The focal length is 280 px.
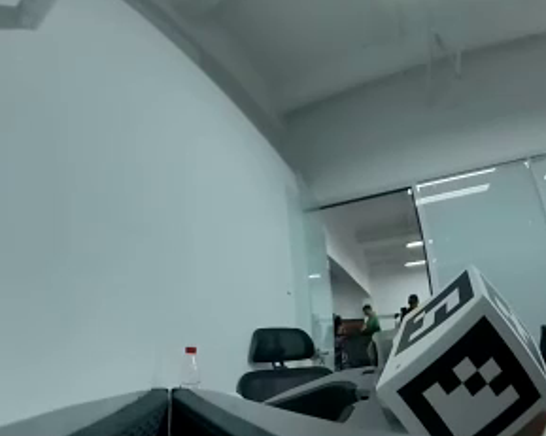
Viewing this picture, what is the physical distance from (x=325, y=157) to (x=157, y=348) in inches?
104.04

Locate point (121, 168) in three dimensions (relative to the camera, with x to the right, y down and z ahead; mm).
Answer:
(-454, -165, 796)

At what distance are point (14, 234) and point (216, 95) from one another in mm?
1379

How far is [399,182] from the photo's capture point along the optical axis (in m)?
2.741

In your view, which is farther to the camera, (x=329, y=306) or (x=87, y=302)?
(x=329, y=306)

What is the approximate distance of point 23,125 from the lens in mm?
511

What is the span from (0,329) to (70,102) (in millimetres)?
652

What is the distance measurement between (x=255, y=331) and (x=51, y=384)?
1.014m

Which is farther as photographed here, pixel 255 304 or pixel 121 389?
pixel 255 304

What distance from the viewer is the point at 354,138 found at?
9.803ft

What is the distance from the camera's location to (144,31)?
3.595ft

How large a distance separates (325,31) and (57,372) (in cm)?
293.3

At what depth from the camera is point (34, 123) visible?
54.1 cm

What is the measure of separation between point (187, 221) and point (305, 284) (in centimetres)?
139.2

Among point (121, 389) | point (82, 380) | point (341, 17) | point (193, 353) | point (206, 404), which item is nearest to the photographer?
point (206, 404)

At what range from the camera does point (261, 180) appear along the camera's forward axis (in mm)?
1866

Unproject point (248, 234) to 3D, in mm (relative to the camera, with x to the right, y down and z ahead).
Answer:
(-125, 88, 1517)

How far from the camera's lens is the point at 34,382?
39.8 centimetres

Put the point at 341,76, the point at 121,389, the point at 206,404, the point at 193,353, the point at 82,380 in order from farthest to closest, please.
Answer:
the point at 341,76 > the point at 193,353 > the point at 121,389 > the point at 82,380 > the point at 206,404

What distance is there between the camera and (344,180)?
114.90 inches

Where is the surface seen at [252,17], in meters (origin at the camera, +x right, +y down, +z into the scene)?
(-0.067, -1.642, 2.182)

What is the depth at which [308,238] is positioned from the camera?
2483 millimetres

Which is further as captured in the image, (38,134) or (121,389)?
(121,389)
